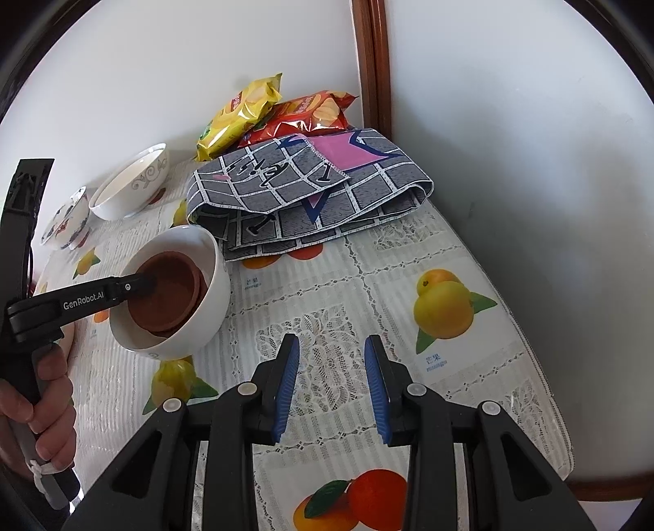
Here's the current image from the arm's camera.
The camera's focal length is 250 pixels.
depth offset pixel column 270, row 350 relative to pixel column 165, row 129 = -223 millimeters
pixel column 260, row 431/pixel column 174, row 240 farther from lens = pixel column 174, row 240
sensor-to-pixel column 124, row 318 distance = 163 millimeters
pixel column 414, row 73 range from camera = 339 millimeters
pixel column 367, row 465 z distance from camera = 126 millimeters
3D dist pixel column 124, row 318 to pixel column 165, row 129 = 458 millimeters
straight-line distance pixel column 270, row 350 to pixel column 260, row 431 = 130 millimeters
